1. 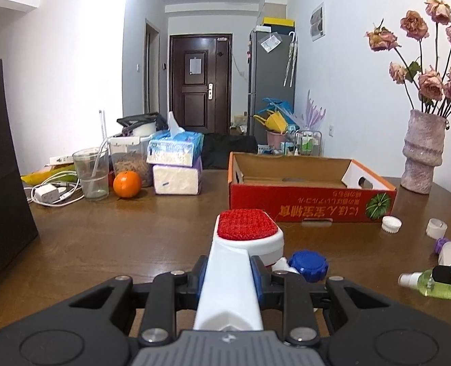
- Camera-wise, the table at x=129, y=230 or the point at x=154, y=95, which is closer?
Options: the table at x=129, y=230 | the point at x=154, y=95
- the table at x=129, y=230
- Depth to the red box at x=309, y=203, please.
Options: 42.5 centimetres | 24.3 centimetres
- 42.5 centimetres
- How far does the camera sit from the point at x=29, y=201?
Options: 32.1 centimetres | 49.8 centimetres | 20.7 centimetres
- 49.8 centimetres
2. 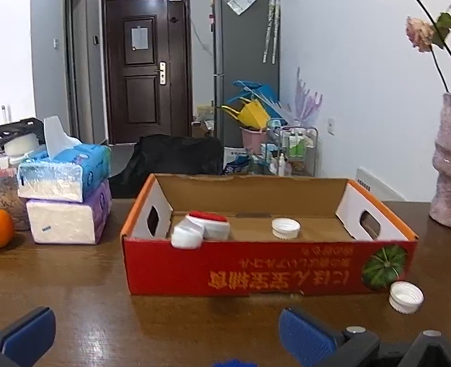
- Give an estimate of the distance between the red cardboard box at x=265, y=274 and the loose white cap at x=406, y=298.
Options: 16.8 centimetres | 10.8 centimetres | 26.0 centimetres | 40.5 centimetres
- 16.8 centimetres
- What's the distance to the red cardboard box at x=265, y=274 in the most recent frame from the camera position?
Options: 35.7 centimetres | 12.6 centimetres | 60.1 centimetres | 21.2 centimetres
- 35.7 centimetres
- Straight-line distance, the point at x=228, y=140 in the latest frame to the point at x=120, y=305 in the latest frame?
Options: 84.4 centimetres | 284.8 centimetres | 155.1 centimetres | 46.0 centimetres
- 284.8 centimetres
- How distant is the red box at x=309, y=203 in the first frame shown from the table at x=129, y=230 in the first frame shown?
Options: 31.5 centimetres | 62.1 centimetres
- 31.5 centimetres
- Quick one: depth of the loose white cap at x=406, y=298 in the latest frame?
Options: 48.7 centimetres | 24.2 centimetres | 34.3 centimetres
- 34.3 centimetres
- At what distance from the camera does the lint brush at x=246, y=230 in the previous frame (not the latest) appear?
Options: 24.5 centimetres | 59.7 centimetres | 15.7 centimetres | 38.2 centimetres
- 15.7 centimetres
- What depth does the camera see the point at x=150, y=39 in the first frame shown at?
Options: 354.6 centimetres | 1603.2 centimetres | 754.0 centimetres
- 354.6 centimetres
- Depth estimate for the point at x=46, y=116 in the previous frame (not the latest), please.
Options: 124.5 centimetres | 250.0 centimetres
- 250.0 centimetres
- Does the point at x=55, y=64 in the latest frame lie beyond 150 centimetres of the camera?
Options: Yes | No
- Yes
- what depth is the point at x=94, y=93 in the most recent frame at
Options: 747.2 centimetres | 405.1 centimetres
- 405.1 centimetres
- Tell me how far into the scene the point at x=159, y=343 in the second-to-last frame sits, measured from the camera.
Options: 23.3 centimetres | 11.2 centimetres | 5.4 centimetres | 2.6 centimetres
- 5.4 centimetres
